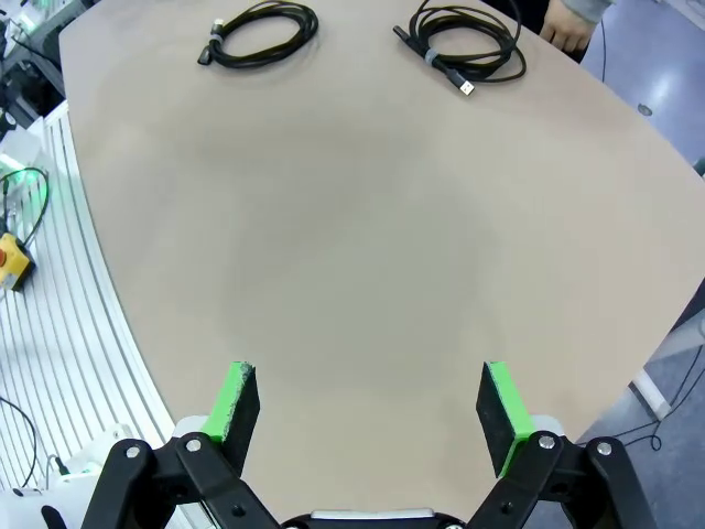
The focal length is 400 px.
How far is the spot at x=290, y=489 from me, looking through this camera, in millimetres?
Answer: 285 millimetres
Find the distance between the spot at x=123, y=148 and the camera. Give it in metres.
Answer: 0.440 metres
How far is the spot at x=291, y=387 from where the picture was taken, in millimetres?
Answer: 314 millimetres
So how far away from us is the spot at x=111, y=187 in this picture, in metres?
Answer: 0.419 metres
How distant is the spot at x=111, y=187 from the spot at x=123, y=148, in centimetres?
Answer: 6.1 centimetres
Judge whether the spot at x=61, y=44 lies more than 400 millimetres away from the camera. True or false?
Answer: true
